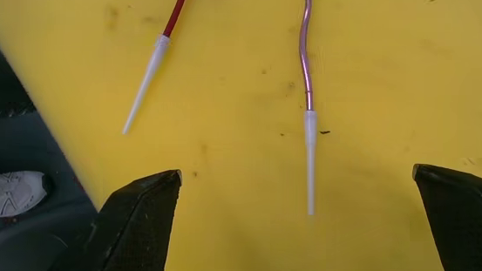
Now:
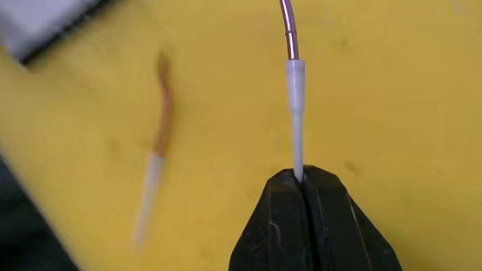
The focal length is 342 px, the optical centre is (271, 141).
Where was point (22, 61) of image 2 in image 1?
out of view
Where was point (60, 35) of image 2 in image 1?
out of view
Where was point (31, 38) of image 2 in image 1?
out of view
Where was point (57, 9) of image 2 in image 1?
out of view
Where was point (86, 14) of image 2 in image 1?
out of view
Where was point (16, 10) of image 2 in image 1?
out of view
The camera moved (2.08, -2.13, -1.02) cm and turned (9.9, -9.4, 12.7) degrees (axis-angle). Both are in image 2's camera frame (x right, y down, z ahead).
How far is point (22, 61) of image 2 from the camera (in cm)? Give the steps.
Match in image 1: out of view, so can't triangulate
Depth by eye ≈ 19.8 cm
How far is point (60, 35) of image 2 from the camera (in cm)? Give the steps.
Match in image 1: out of view, so can't triangulate
Depth by eye ≈ 20.0 cm
